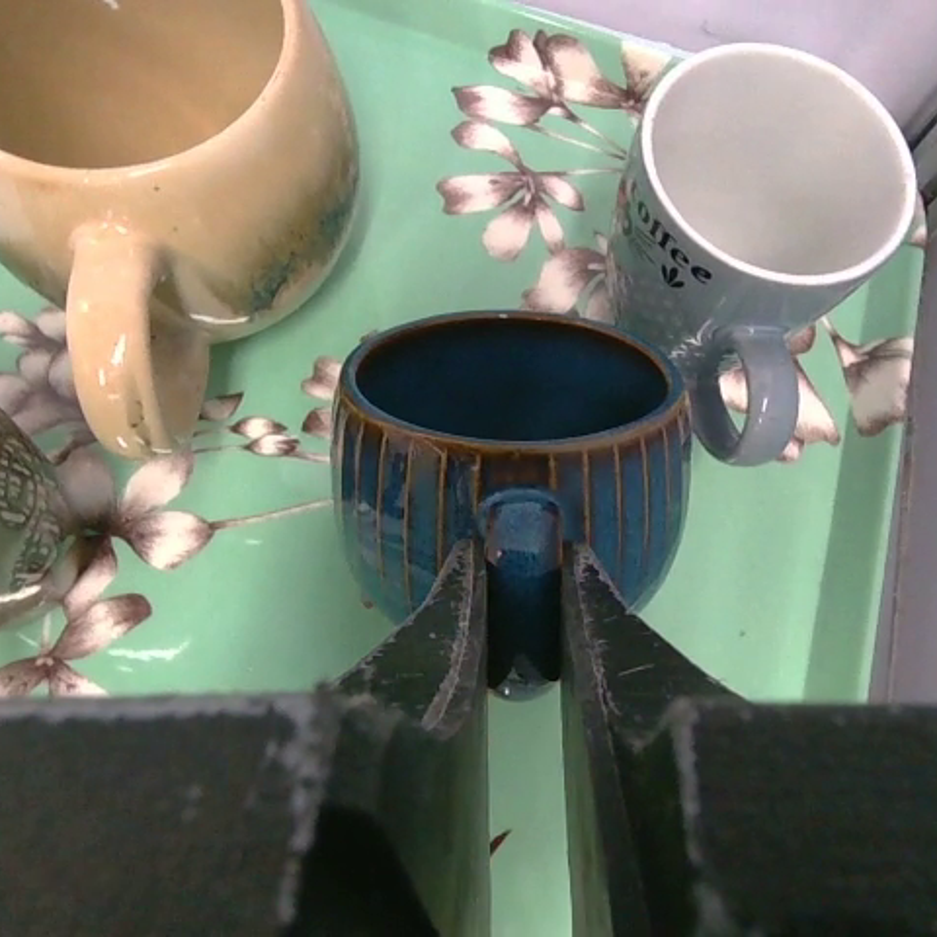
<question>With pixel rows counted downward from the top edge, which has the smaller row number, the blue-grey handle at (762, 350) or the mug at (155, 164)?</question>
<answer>the mug</answer>
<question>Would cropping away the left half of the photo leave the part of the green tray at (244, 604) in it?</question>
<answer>no</answer>
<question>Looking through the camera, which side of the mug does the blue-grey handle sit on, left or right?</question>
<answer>right</answer>
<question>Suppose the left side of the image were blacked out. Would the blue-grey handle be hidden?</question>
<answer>no</answer>
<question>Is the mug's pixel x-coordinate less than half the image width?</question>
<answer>yes</answer>
